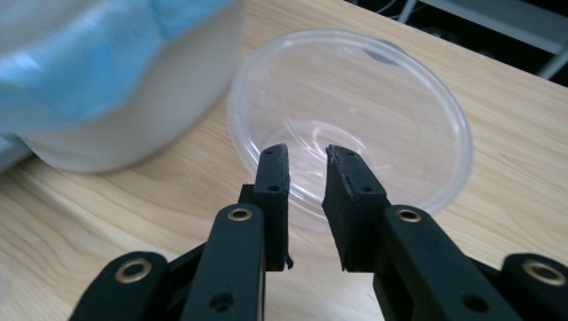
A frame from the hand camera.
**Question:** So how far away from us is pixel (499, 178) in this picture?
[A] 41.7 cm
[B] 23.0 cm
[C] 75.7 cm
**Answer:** B

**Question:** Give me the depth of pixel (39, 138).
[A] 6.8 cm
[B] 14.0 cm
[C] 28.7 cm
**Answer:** B

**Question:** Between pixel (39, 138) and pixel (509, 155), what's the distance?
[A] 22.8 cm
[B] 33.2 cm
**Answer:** B

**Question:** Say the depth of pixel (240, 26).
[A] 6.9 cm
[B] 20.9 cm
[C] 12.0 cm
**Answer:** B

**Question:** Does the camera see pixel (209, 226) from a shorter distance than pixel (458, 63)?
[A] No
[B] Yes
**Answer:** B

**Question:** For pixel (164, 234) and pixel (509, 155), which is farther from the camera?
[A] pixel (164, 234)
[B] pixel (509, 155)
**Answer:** B

